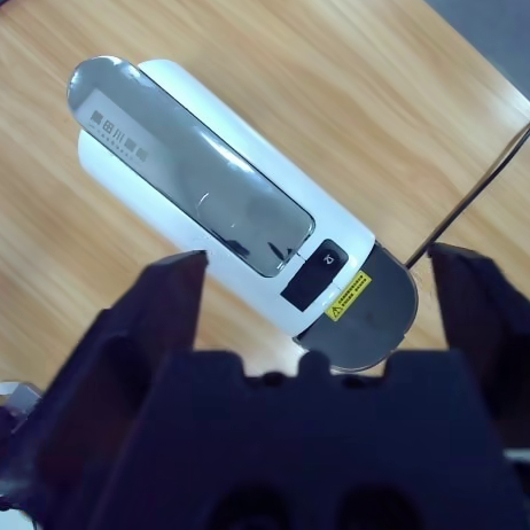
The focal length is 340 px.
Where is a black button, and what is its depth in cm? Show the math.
Position in the image: (321, 266)
Endpoints: (292, 303), (339, 246)
Span in the image = sqrt((339 - 292)**2 + (303 - 246)**2) = 74 px
Physical span ~ 4.7 cm
Depth = focal length * physical span / span in the image = 340 * 4.7 / 74 = 21.6 cm
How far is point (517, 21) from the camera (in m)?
1.199
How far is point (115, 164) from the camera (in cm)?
21.1
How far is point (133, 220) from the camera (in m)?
0.417
